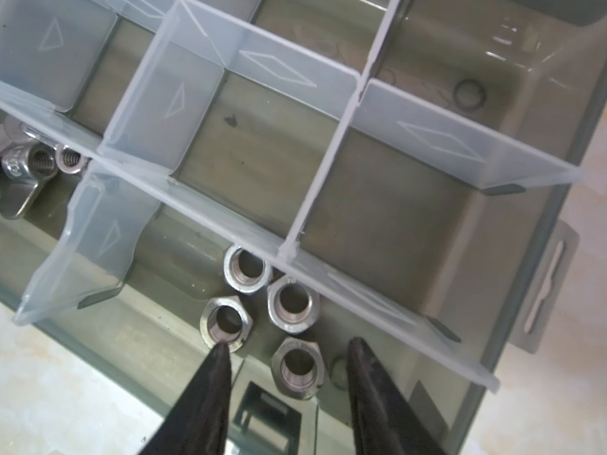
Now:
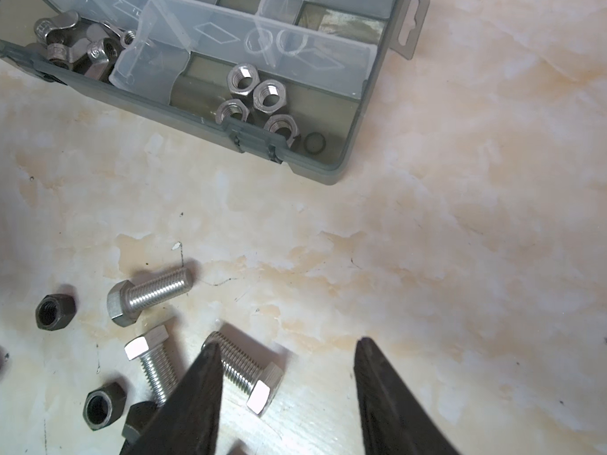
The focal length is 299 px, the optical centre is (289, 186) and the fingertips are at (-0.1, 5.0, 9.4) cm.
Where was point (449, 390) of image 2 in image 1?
out of view
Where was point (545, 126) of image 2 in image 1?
out of view
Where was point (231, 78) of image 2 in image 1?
[227, 265]
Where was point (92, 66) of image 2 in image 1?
[13, 185]
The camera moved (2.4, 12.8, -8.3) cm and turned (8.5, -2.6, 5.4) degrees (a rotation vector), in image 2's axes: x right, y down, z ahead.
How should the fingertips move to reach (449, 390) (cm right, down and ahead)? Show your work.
In image 1: out of view, so can't triangulate
Depth ≈ 16.7 cm
Right of the camera ≈ 9.0 cm
Down from the camera ≈ 10.7 cm
Offset = (right, down, depth) - fingertips = (9.0, 10.7, 16.7) - (-0.1, 5.0, 9.4) = (9.1, 5.7, 7.3) cm
If I closed now, would that point be between the fingertips? no
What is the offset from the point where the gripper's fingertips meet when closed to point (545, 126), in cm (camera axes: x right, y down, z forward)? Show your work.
In image 1: out of view, so can't triangulate
Depth ≈ 19.0 cm
Right of the camera ≈ 16.4 cm
Down from the camera ≈ -3.5 cm
Offset = (right, down, depth) - fingertips = (16.4, -3.5, 19.0) - (-0.1, 5.0, 9.4) = (16.5, -8.5, 9.6) cm
If I closed now, would that point be between the fingertips? no
